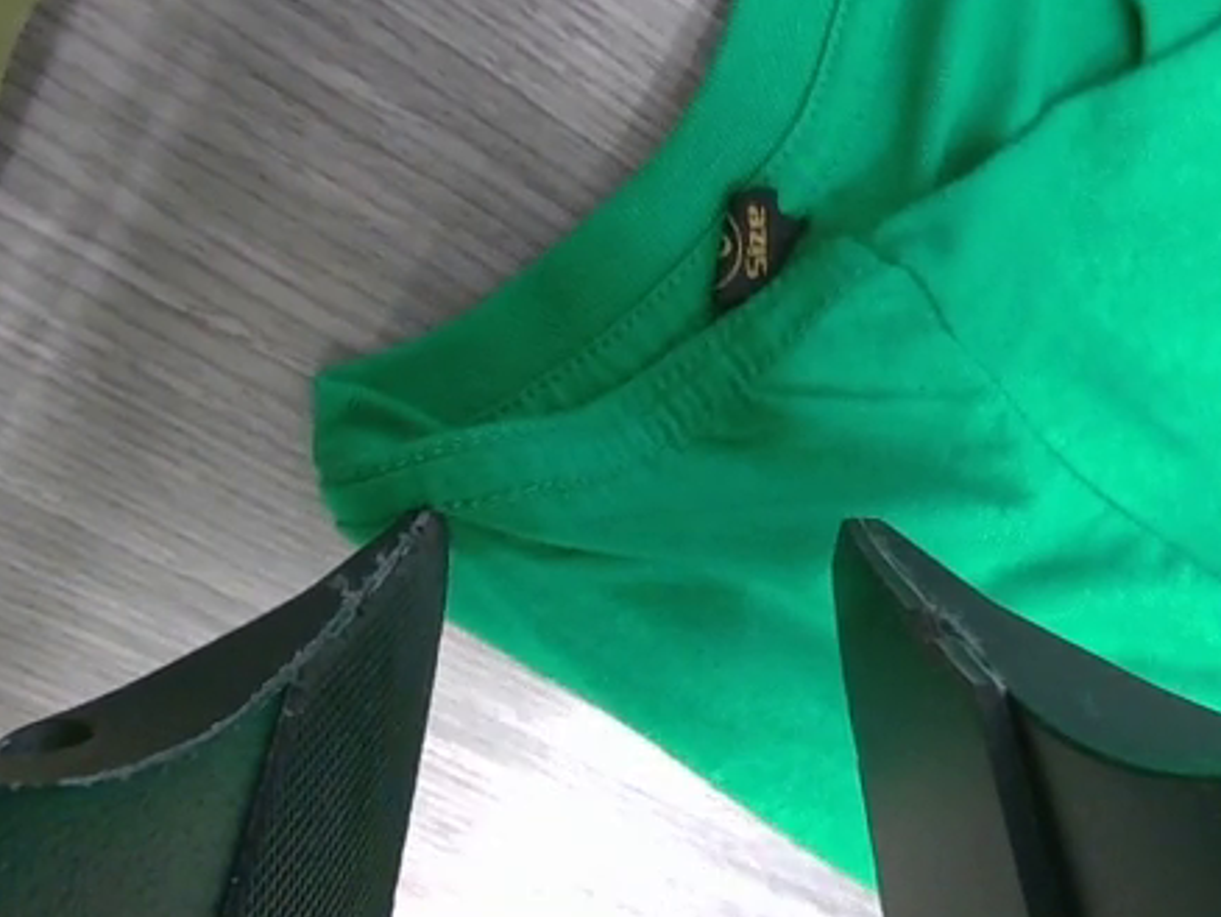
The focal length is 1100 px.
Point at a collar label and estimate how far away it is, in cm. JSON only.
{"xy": [745, 243], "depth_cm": 15.8}
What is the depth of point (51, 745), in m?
0.068
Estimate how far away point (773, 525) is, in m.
0.170
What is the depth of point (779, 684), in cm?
18.0
